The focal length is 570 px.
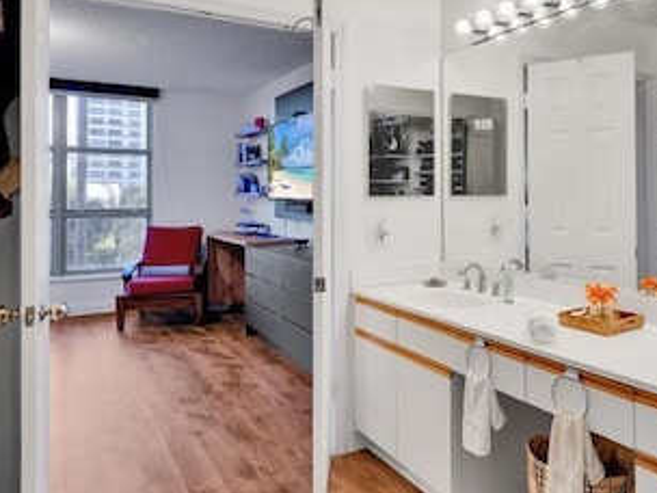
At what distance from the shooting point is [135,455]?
3.07 meters

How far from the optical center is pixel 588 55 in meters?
2.19

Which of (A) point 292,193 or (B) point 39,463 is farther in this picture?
(A) point 292,193

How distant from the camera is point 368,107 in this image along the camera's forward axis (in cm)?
285

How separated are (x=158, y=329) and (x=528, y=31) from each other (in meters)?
4.47

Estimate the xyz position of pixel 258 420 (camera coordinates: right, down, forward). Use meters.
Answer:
(-0.38, 0.98, 3.44)

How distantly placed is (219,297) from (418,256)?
11.3 ft

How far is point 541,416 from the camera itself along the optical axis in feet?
7.59

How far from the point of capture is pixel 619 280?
7.00 feet

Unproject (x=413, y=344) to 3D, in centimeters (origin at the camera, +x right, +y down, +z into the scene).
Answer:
(37, 41, 240)

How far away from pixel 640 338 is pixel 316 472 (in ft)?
4.15

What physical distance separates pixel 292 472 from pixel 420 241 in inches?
50.3

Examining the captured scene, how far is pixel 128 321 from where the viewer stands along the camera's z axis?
20.1 ft

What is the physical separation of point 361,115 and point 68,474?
7.15 feet

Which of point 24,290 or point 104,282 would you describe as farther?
point 104,282

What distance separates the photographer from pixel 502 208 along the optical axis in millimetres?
2759

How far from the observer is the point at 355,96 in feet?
9.29

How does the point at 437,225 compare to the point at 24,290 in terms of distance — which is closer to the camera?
the point at 24,290

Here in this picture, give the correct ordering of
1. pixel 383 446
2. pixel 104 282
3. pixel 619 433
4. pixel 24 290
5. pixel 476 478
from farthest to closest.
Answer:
pixel 104 282 → pixel 383 446 → pixel 476 478 → pixel 24 290 → pixel 619 433

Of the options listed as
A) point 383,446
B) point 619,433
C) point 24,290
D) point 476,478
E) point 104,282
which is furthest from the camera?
point 104,282

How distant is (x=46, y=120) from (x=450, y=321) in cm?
160

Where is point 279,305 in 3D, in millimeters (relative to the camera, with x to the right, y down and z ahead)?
(-355, 454, 4669)

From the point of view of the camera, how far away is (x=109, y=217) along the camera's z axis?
6682 mm
